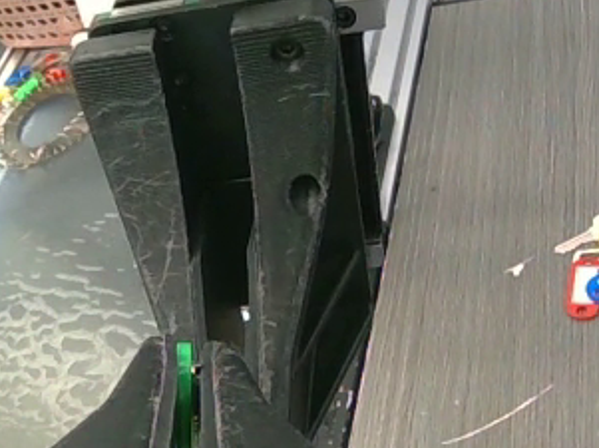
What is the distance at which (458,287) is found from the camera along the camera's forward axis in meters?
0.595

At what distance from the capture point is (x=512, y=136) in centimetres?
67.0

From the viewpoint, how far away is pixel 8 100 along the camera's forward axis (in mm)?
964

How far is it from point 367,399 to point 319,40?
1.382 ft

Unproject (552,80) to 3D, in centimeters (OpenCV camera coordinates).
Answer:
(21.1, -12.0, 69.6)

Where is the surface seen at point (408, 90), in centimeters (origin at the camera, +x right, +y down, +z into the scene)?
(9.8, -12.2, 74.4)

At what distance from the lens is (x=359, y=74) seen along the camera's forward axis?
0.207m

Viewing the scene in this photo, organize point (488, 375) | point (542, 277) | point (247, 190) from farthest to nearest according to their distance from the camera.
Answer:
point (542, 277) > point (488, 375) > point (247, 190)

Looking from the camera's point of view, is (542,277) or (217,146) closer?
(217,146)

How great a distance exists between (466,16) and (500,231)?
26.8 cm

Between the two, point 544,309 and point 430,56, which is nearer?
point 544,309

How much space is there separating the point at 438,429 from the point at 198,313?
14.88 inches

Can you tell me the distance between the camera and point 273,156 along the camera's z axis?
0.597 feet

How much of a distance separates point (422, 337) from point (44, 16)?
65.6cm

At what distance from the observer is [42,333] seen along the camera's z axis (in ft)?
2.291

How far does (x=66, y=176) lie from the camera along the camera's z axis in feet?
2.735

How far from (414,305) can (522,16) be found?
0.323 meters

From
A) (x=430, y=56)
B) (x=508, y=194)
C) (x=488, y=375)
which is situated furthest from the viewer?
(x=430, y=56)

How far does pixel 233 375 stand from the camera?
119 millimetres

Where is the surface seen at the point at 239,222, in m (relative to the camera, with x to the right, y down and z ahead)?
(-0.017, 0.000, 0.216)

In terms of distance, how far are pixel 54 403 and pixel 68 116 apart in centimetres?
38.6

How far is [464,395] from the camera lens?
0.539 meters

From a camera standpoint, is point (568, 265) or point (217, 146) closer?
point (217, 146)
